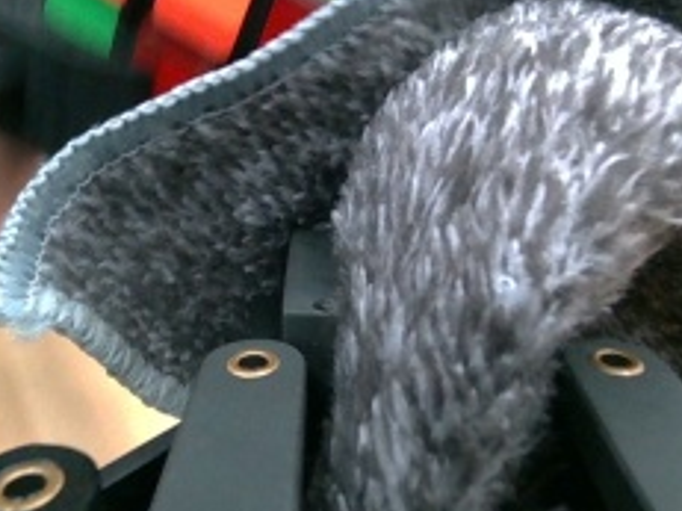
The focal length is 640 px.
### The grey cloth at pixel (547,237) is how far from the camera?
6.9 centimeters

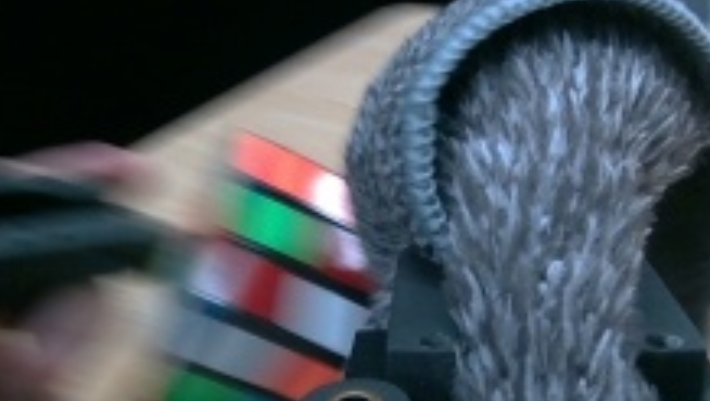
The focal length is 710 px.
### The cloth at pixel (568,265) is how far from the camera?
7.9 centimeters

